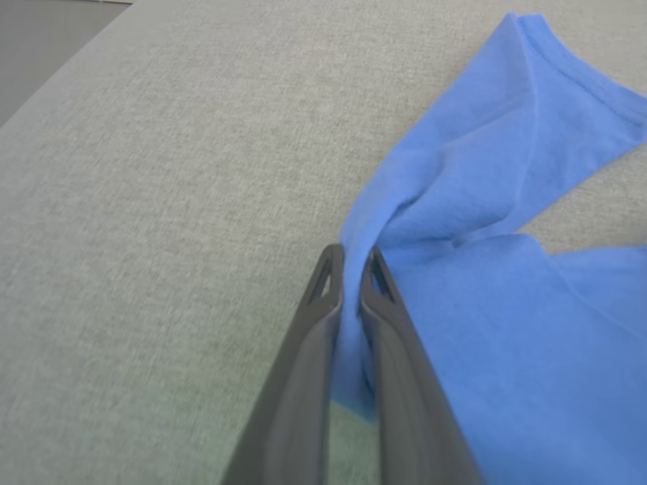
I'd like the distance from the camera to the point at x=610, y=384. (Unit: centimetres)

10.5 centimetres

I'd like to know which is nearer the camera: the point at x=559, y=221 or the point at x=148, y=168.

the point at x=559, y=221

Camera distance of the point at x=335, y=100 (centimetres)?

17.9 centimetres

Not the pixel distance, the real one: how far is the point at x=610, y=384 from the point at x=335, y=100 (centimetres)?

17.3 centimetres

Depth of the point at x=451, y=80 from the viewer (centimetres)?

17.8 centimetres

I need the actual distance from the point at x=344, y=179 to the point at x=148, y=168, not the on-screen one. (Unit: centimetres)

10.1 centimetres

please estimate depth for the point at x=344, y=179
(Unit: centimetres)

15.5 centimetres

Tell me the distance from the viewpoint to the point at x=573, y=139. (Unit: centimetres)

15.6 centimetres

